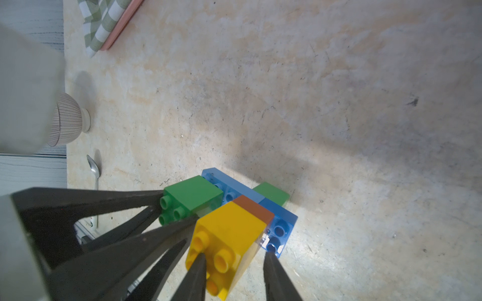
If you compare the yellow brick near (229, 224) and the dark blue brick near (282, 216), the one nearest the gripper jaws is the yellow brick.
